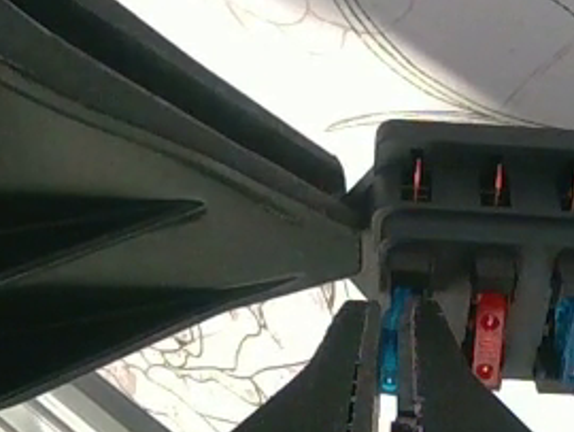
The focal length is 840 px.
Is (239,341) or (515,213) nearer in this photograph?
(515,213)

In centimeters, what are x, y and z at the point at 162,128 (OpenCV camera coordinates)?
(-1.9, -1.4, 13.7)

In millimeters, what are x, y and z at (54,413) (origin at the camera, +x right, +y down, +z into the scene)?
(-98, 84, 370)

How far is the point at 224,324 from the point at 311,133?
85 mm

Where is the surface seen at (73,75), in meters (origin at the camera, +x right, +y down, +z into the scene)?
(-0.031, -0.021, 0.129)

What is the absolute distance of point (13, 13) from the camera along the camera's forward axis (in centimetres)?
12.6

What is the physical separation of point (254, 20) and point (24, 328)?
0.369 feet

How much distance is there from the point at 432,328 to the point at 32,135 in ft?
0.22

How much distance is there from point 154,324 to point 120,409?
0.670 ft

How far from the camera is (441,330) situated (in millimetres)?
121

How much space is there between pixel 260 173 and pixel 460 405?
0.07 metres

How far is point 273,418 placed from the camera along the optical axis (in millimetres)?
91

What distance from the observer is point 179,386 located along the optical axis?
1.036 feet

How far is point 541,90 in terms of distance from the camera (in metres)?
0.19

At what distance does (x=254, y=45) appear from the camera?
233mm

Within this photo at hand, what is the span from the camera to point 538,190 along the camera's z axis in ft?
0.51

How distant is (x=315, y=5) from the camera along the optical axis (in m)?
0.22

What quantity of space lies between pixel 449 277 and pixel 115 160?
0.06 meters

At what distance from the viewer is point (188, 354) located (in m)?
0.30
